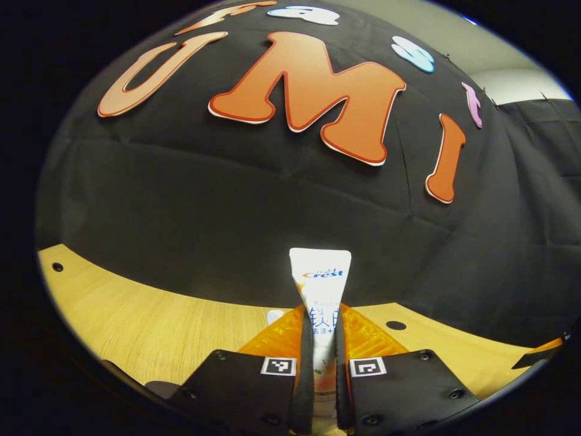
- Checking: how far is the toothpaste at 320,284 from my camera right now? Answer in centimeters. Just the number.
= 12.6
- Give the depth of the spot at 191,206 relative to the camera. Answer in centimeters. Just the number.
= 32.2
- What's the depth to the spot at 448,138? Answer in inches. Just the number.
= 15.7
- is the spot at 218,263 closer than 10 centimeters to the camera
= No
